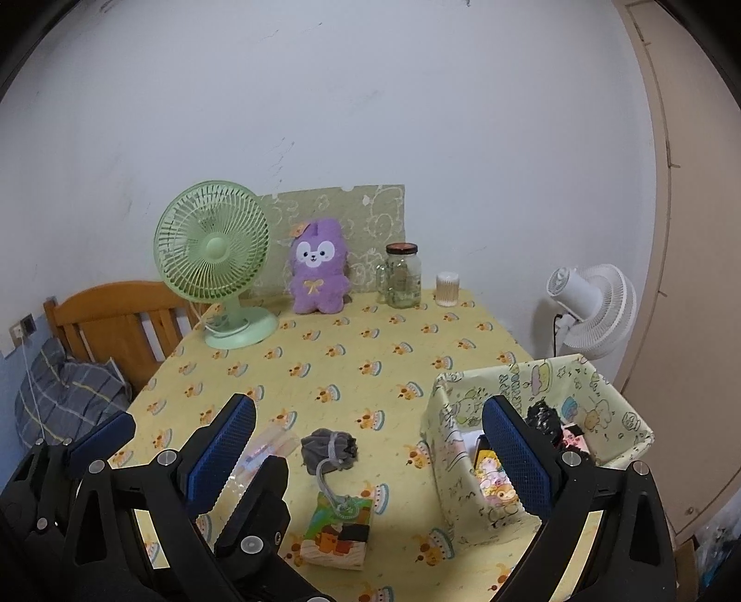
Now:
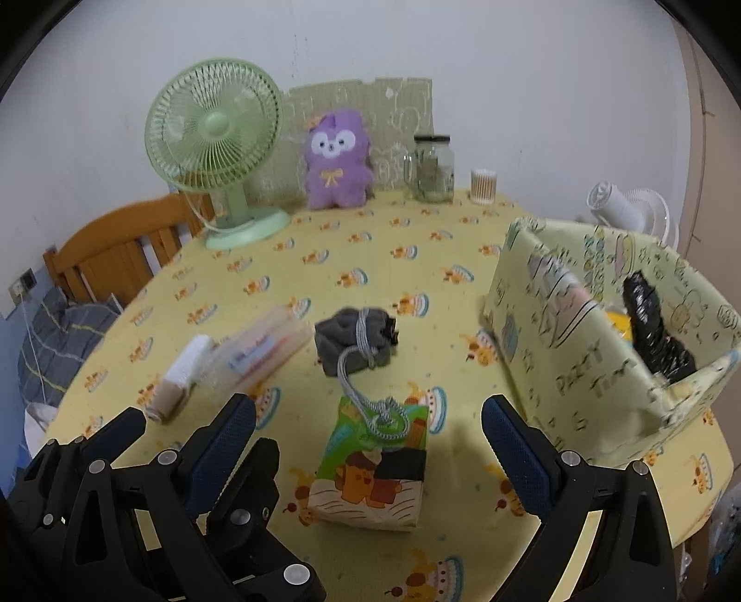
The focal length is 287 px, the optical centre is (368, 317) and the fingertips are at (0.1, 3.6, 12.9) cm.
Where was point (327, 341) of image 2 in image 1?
[309, 453]
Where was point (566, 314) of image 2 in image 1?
[451, 456]
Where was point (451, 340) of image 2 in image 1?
[397, 449]
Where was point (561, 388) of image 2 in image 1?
[450, 495]
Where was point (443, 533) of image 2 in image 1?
[381, 572]
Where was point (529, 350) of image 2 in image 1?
[439, 466]
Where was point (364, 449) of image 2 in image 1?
[332, 523]
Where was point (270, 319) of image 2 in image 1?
[268, 432]
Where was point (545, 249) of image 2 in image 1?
[448, 408]
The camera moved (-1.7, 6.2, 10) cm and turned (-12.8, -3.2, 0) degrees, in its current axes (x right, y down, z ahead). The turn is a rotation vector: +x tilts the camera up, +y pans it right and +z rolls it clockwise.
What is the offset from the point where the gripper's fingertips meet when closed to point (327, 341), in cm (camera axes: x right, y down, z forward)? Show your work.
Same point in image 1: (309, 453)
Lens distortion: too large to triangulate
Depth: about 19.8 cm
Right of the camera = (x - centre x) * depth / focal length = (327 - 368) * 19.8 / 287 = -2.8 cm
Down from the camera = (y - centre y) * depth / focal length = (341 - 317) * 19.8 / 287 = 1.7 cm
From the fingertips = (right, down, depth) - fingertips = (-2.8, 1.7, 19.8) - (0.1, 3.6, 12.9) = (-2.9, -1.9, 6.9) cm
Between the fingers? no
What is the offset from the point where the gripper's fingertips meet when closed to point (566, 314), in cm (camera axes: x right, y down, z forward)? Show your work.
Same point in image 1: (451, 456)
Lens distortion: too large to triangulate
Depth: about 11.0 cm
Right of the camera: about 9.2 cm
Down from the camera: about -0.1 cm
From the fingertips = (right, down, depth) - fingertips = (9.2, -0.1, 11.0) - (0.1, 3.6, 12.9) = (9.1, -3.7, -1.9) cm
Between the fingers? no
